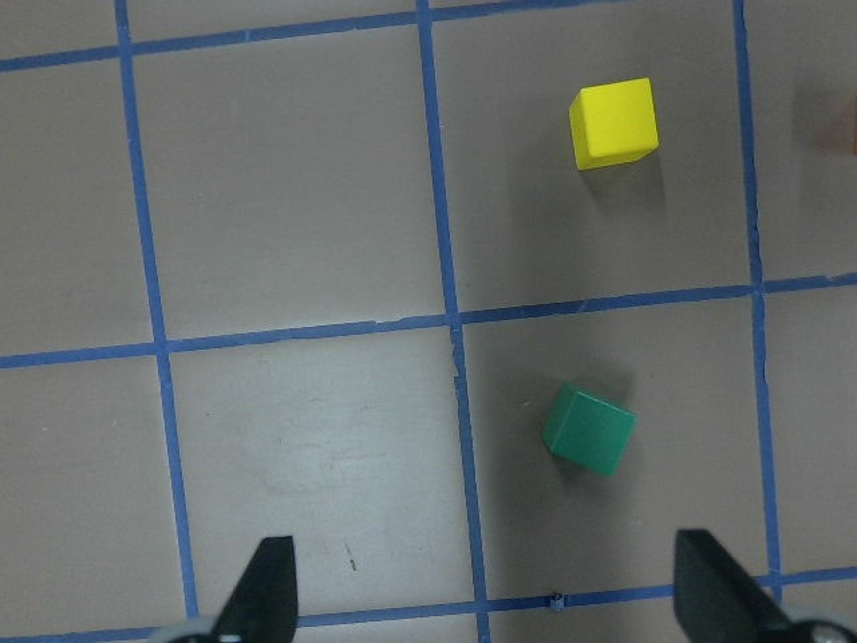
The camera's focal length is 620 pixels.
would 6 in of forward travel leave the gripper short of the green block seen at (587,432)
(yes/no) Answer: yes
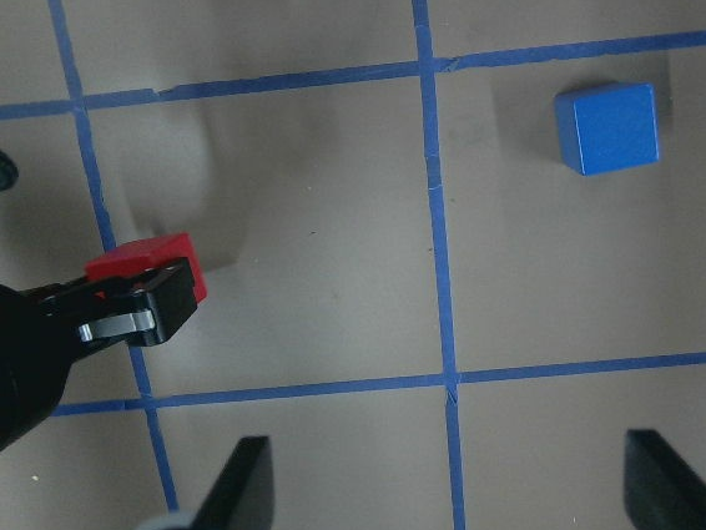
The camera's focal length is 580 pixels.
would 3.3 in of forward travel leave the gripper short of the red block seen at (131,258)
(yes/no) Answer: yes
